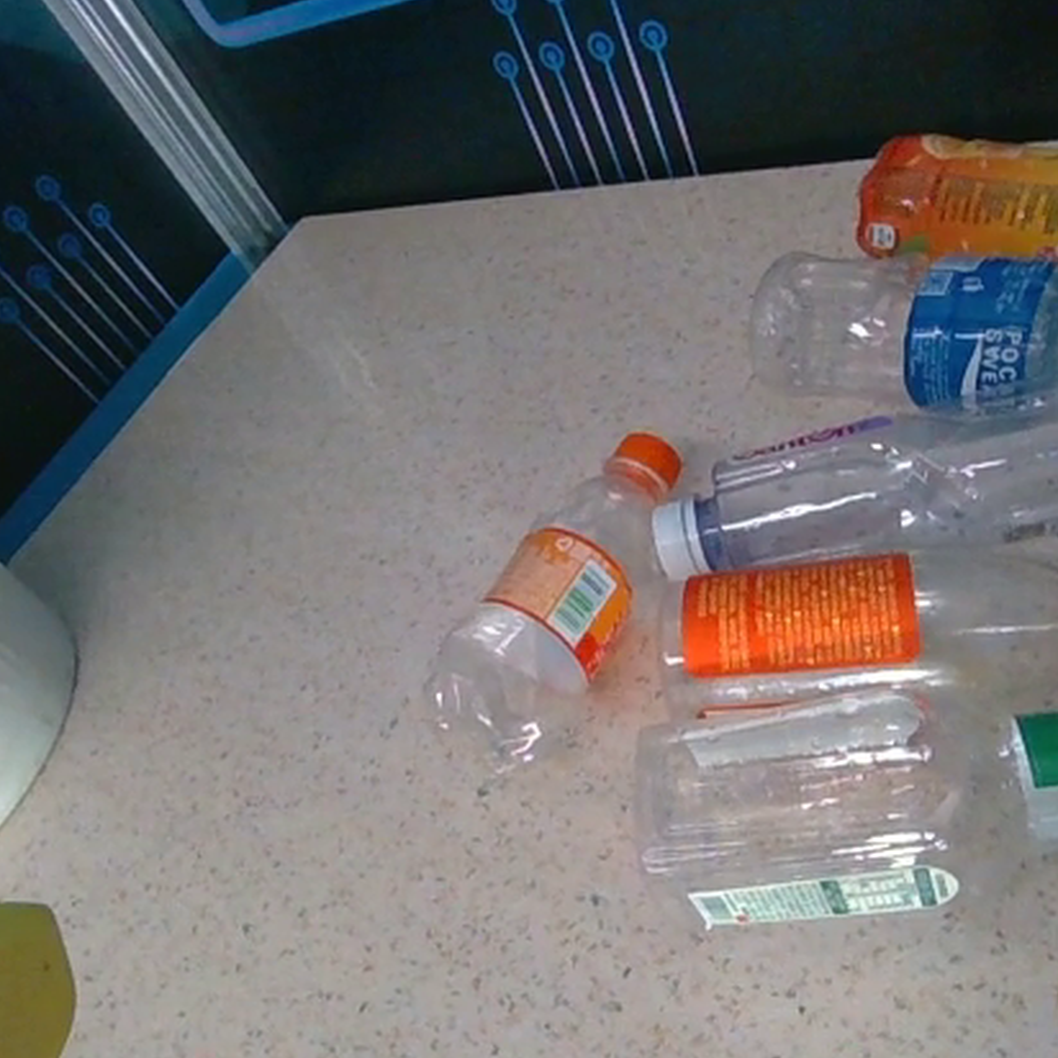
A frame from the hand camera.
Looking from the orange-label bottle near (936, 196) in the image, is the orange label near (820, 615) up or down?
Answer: down
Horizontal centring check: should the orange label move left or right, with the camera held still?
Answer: left
